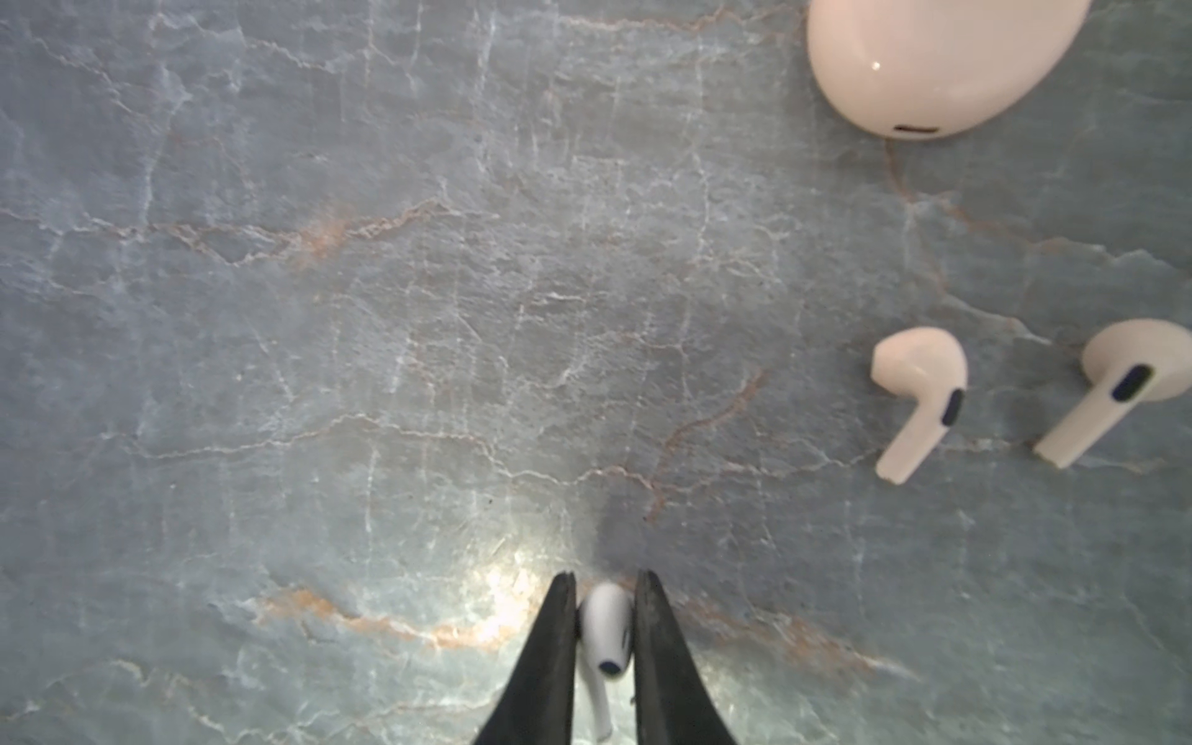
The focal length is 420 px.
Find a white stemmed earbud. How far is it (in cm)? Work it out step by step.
Pixel: (921, 365)
Edge pixels: (916, 328), (923, 459)
Size in the image = √((923 − 916)² + (459 − 328)²) = 131 px
Physical size ≈ 2.7 cm
Distance from the camera = focal length × physical size ÷ size in the image = 420 × 2.7 ÷ 131 = 8.7 cm
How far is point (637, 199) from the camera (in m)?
0.107
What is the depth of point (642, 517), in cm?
10.8
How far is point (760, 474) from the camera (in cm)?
10.4
